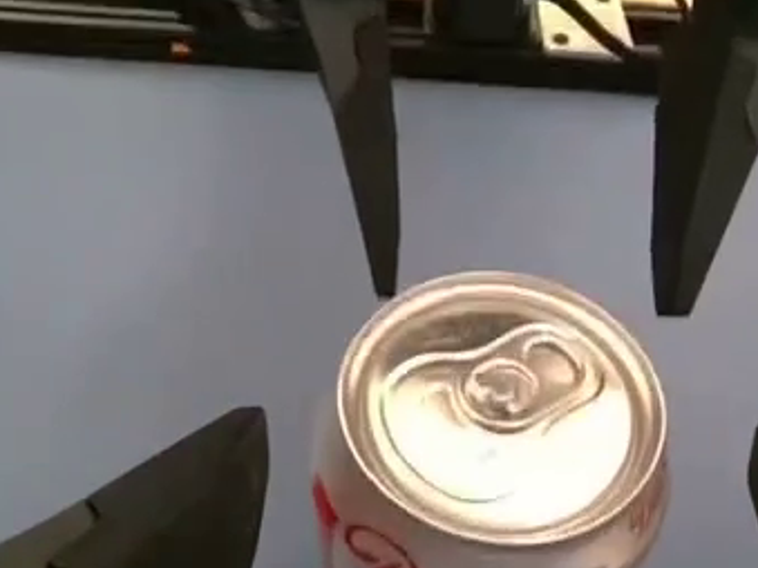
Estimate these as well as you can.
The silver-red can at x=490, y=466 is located 8 millimetres from the end effector's fingertips.
